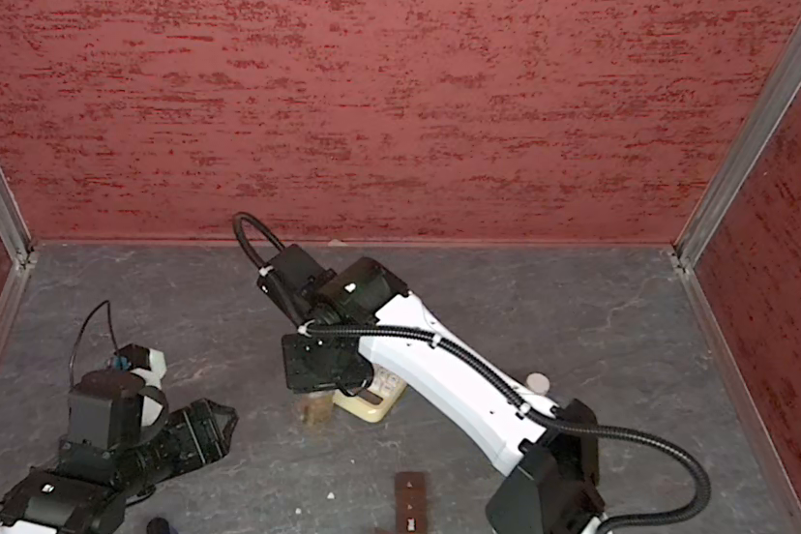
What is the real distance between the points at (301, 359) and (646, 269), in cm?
71.0
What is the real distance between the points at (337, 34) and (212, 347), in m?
0.500
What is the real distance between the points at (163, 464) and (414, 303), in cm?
30.0
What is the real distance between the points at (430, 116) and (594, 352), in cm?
45.0
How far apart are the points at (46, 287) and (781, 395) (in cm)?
116.6
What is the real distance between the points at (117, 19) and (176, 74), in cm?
10.5
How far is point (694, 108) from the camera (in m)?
1.054
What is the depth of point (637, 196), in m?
1.185
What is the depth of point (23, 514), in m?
0.560
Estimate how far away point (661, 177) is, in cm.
115.5
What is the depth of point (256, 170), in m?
1.144
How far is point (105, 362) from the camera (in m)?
1.088
